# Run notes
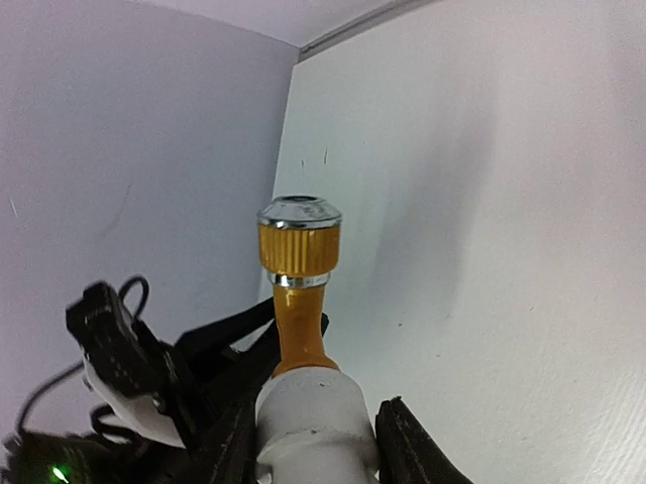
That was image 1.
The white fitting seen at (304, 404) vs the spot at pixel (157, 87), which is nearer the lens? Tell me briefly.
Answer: The white fitting seen at (304, 404) is the nearer one.
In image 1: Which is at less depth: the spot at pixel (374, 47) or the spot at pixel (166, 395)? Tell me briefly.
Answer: The spot at pixel (166, 395) is closest.
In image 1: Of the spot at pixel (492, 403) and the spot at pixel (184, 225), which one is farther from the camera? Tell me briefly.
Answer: I think the spot at pixel (184, 225).
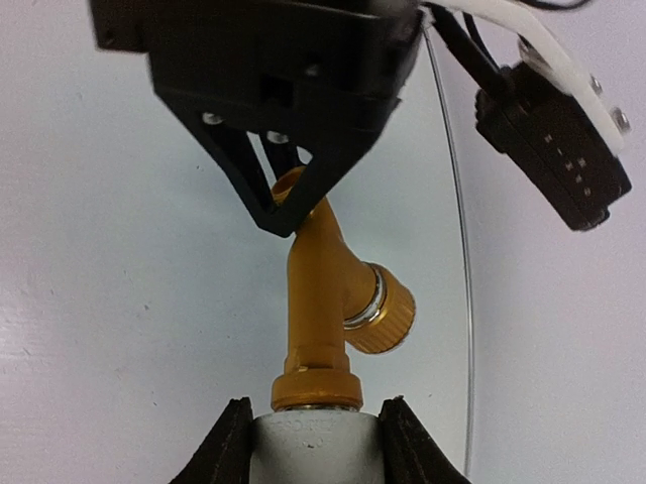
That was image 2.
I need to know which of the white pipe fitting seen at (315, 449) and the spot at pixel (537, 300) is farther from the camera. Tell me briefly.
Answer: The spot at pixel (537, 300), by depth.
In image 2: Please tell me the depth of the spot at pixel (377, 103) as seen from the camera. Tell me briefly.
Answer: 6 cm, roughly.
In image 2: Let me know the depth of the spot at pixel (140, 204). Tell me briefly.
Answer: Roughly 23 cm from the viewpoint.
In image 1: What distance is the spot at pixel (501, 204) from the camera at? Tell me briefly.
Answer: Roughly 27 cm from the viewpoint.
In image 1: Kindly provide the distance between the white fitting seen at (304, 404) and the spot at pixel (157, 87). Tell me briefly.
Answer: Approximately 58 cm.
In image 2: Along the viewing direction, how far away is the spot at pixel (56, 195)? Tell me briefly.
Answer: The camera is 19 cm from the spot at pixel (56, 195).
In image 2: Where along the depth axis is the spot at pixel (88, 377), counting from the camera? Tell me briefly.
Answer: 19 cm from the camera.
